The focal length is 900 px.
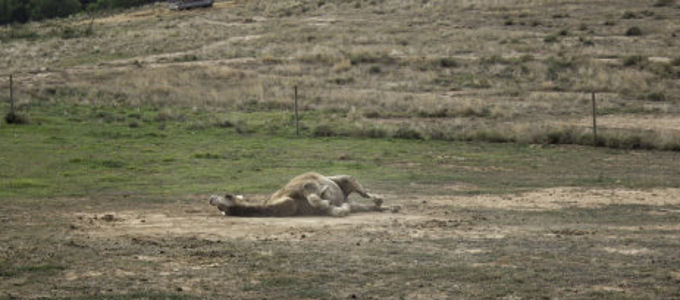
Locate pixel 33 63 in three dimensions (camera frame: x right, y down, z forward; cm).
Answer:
(-1930, -540, 5690)

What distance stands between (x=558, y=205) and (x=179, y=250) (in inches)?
311

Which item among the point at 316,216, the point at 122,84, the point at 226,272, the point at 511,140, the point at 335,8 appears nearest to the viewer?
the point at 226,272

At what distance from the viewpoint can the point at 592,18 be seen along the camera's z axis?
204 ft

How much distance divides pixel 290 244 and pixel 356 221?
7.42ft

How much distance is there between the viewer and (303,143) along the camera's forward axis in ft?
96.7

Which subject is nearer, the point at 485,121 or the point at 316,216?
the point at 316,216

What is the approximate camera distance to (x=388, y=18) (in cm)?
6953

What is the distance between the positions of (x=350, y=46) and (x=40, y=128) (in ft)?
93.9

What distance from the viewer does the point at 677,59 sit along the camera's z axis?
46.5 metres

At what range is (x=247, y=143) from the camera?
29.5 meters

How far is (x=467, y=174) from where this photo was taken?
22722 mm

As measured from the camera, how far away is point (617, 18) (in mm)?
61094

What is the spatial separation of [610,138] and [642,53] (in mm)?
23192

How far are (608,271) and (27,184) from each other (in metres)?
14.2

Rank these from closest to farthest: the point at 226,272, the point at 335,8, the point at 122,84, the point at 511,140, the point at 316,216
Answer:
the point at 226,272, the point at 316,216, the point at 511,140, the point at 122,84, the point at 335,8

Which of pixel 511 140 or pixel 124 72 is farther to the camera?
pixel 124 72

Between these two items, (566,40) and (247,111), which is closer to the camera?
(247,111)

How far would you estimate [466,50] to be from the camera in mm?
53842

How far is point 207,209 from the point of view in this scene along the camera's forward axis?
16550 millimetres

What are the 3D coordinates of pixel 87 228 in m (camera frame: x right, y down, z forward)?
(-3.93, 1.22, 14.07)

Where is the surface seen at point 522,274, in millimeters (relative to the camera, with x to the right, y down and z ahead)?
(2143, 1461, 10564)

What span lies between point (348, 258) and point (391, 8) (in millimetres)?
63405
